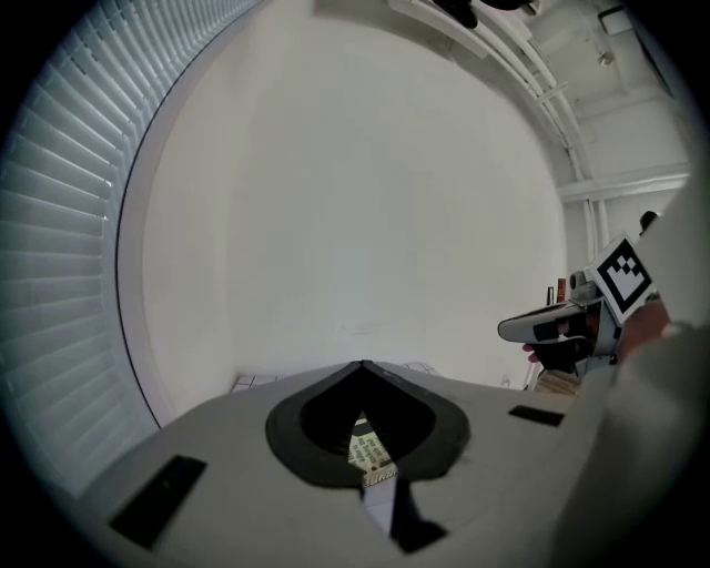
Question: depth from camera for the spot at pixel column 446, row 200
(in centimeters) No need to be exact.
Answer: Approximately 53cm

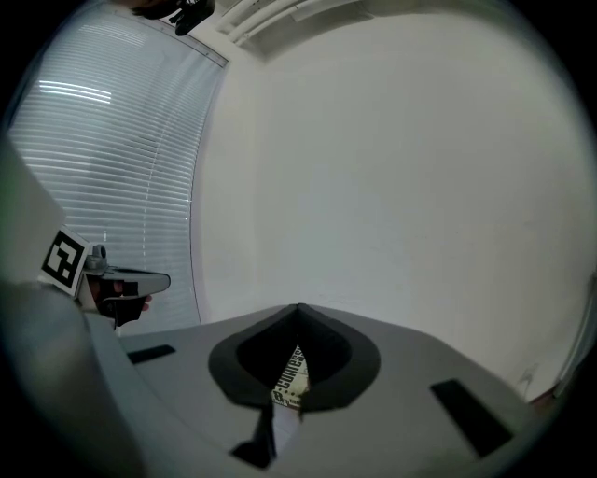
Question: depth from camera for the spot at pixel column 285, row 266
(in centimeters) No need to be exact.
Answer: Approximately 57cm

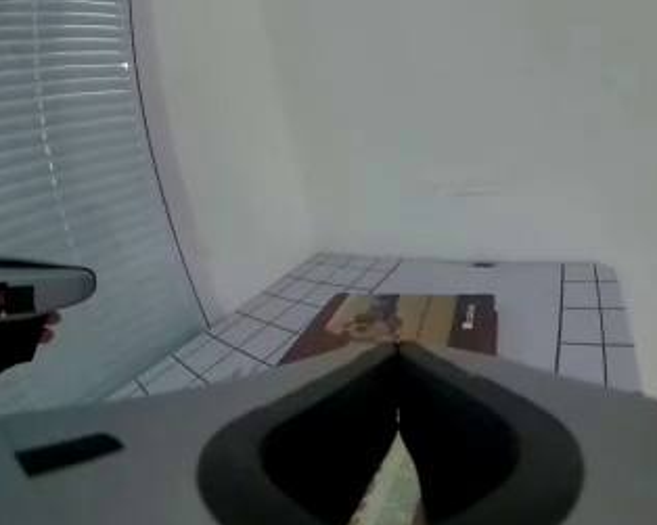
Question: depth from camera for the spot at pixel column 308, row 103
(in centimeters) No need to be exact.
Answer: Approximately 60cm

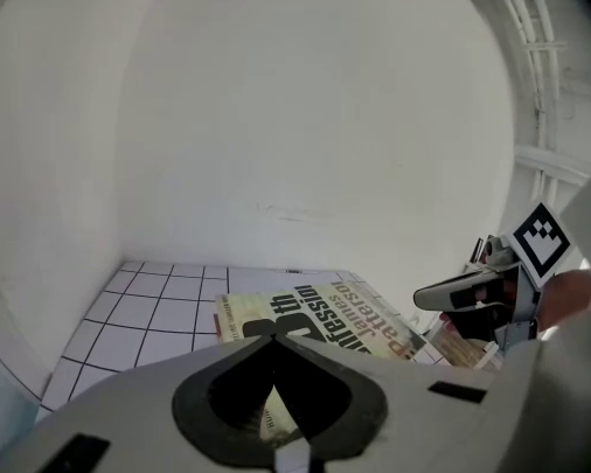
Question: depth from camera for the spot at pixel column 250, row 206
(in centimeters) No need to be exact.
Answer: Approximately 35cm

